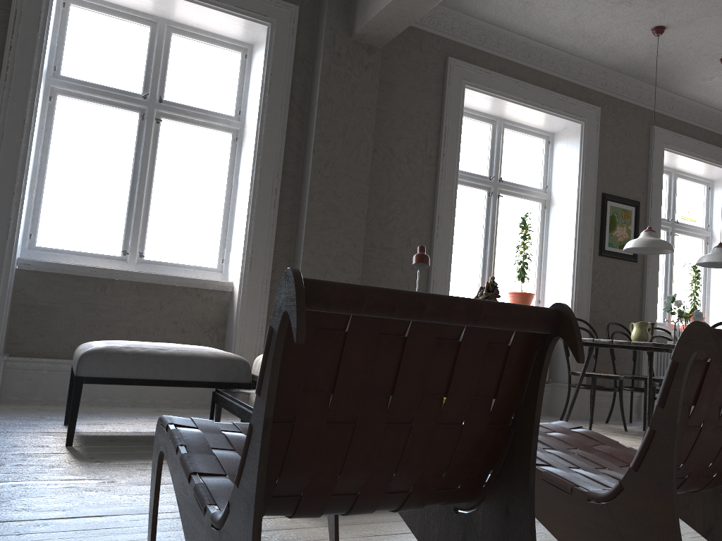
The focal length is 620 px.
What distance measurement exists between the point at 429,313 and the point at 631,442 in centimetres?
413

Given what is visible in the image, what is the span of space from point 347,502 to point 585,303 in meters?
5.12

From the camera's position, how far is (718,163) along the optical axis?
6864mm

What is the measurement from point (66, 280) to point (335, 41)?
8.12 feet

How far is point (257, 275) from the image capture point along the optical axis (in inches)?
172

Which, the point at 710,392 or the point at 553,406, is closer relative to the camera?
the point at 710,392

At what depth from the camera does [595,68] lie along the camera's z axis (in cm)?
592

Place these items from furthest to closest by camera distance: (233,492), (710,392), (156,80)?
(156,80) → (710,392) → (233,492)

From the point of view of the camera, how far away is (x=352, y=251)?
178 inches

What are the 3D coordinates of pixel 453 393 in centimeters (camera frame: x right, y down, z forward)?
(11, 21, 106)

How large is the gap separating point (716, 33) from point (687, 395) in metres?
4.83

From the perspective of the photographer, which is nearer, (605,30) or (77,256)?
(77,256)

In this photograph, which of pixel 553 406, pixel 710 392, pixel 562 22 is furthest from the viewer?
pixel 553 406

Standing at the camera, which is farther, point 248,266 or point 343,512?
point 248,266

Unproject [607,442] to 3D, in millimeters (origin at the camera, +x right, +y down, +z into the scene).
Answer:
(691, 541, 1967)

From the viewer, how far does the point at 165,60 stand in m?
4.56

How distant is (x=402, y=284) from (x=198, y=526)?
12.7 ft

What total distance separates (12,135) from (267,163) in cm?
156

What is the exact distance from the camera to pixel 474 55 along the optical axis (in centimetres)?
539

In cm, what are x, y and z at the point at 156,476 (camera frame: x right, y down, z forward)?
(-58, 51, 155)

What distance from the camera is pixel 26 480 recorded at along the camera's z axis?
88.6 inches

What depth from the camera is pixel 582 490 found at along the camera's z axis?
145 centimetres

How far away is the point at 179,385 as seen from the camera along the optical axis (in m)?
3.07
